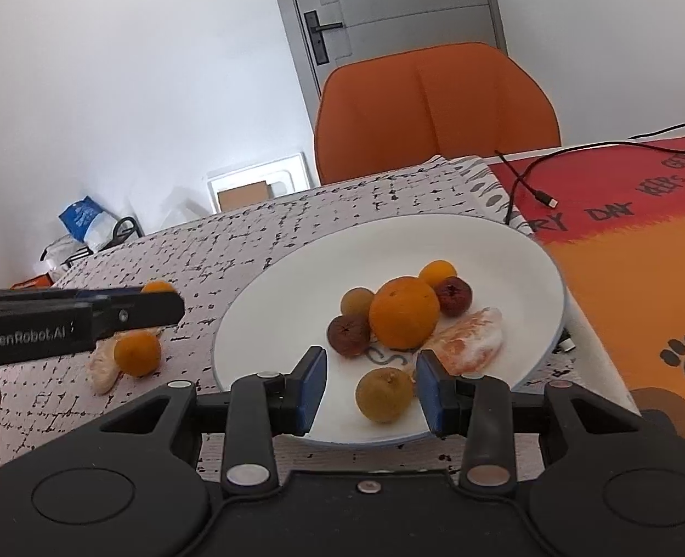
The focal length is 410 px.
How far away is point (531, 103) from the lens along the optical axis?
2.215 feet

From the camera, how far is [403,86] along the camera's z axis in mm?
745

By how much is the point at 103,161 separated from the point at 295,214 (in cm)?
180.2

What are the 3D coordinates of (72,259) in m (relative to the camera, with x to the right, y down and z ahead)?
(-1.462, -0.081, 1.865)

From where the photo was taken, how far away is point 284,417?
93mm

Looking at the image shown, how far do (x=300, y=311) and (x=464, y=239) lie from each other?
0.413 feet

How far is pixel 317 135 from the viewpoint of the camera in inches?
27.86

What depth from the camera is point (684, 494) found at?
0.039 m

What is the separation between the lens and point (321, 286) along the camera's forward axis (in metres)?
0.302

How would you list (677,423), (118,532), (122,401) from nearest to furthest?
1. (118,532)
2. (677,423)
3. (122,401)

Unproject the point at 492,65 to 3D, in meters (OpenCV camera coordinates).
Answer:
(0.297, -0.426, 0.702)

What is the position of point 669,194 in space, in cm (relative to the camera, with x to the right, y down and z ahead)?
(33.6, -8.3, 31.6)

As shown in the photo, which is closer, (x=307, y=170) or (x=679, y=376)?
(x=679, y=376)

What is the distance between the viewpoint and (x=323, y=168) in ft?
2.311

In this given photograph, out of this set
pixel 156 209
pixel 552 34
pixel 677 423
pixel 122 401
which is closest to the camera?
pixel 677 423

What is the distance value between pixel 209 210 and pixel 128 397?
173.0 cm

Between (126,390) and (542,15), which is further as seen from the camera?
(542,15)

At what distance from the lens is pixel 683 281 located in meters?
0.218

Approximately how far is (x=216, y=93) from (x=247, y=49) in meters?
0.238

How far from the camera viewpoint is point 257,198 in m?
1.800

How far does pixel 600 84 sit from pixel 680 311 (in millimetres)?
968

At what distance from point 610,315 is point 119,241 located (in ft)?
6.637

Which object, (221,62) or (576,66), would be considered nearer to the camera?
(576,66)
